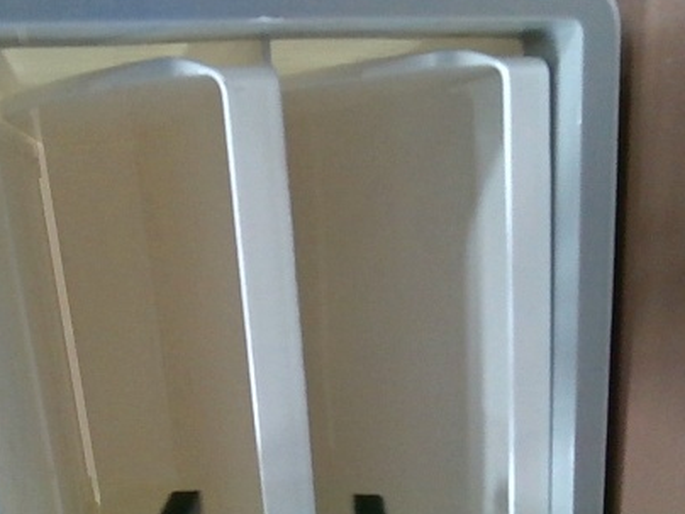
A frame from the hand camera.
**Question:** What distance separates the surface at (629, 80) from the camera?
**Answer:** 6.4 inches.

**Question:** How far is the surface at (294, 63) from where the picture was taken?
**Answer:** 6.3 inches.

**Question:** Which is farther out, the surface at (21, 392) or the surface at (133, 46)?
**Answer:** The surface at (21, 392).

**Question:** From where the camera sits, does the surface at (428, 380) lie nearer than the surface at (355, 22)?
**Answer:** Nope.

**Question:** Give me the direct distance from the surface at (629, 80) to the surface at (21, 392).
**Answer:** 6.9 inches.

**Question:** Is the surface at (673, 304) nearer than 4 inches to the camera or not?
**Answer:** Nope.

